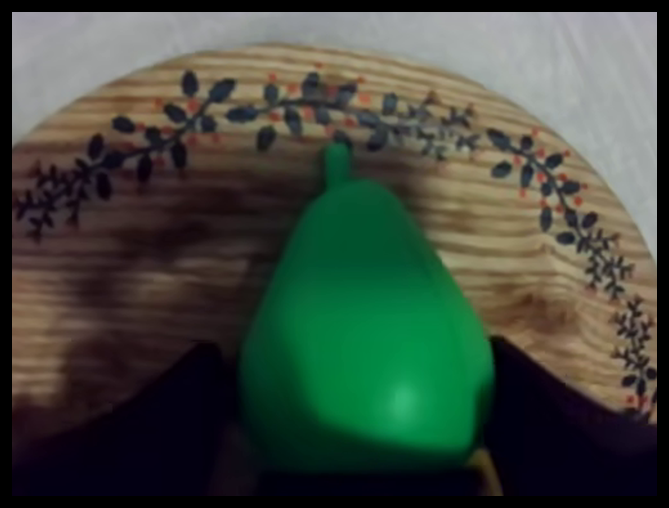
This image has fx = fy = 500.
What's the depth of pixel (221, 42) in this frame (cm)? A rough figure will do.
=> 16 centimeters, roughly.
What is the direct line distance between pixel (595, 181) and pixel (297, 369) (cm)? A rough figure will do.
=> About 13 centimeters.
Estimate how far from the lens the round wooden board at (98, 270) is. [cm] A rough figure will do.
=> Close to 14 centimeters.
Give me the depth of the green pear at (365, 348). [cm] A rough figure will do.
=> Somewhere near 10 centimeters.
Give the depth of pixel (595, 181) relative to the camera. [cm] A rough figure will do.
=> It's 17 centimeters away.
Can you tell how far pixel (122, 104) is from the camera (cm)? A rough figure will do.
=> That's 14 centimeters.
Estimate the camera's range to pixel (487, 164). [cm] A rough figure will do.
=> Roughly 16 centimeters.
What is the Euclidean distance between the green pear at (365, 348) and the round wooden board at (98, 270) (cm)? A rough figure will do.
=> 9 centimeters
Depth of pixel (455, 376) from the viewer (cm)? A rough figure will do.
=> It's roughly 10 centimeters from the lens.
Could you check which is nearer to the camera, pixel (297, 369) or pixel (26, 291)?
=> I'd say pixel (297, 369).
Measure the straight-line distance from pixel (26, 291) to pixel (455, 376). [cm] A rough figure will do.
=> About 13 centimeters.
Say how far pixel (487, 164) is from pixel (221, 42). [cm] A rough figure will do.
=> ~10 centimeters
